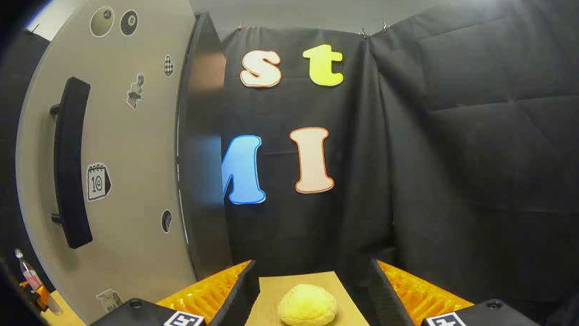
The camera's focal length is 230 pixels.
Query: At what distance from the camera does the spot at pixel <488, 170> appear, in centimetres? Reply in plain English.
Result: From the lens, the spot at pixel <488, 170> is about 47.5 cm away.
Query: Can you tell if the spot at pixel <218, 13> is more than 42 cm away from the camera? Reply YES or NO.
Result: YES
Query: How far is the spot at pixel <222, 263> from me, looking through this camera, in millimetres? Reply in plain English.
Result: The spot at pixel <222, 263> appears at a camera distance of 580 mm.
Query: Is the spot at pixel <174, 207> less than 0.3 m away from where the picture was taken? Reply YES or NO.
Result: NO
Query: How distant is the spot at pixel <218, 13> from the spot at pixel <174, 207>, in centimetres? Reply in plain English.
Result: The spot at pixel <218, 13> lies at a distance from the spot at pixel <174, 207> of about 124.4 cm.
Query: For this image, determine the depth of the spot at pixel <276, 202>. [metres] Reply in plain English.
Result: From the lens, the spot at pixel <276, 202> is about 0.922 m away.
